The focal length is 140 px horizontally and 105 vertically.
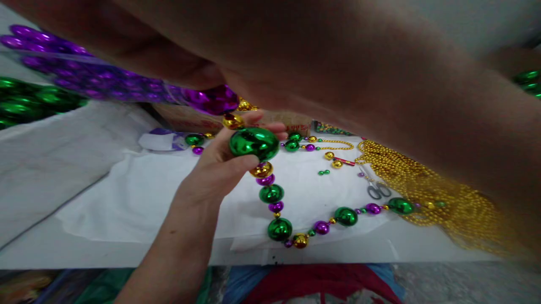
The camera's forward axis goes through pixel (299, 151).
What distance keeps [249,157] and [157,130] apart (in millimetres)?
621

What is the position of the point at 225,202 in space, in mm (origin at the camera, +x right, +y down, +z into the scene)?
(-200, 184, 369)

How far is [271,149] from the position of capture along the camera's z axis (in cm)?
16.0

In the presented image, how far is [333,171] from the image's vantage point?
0.473 metres

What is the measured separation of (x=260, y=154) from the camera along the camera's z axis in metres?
0.155

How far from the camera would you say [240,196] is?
380mm

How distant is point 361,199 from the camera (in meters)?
0.414

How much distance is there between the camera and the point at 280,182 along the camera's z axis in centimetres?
44.4

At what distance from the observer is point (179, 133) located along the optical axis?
0.497m

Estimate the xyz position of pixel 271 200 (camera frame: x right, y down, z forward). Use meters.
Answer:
(-0.061, 0.143, 0.302)

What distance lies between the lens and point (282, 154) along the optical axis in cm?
52.0

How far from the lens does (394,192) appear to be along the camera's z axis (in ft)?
1.359

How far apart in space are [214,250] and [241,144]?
0.372 metres

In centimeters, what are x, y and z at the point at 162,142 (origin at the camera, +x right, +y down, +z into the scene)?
(-45.8, -4.4, 45.6)
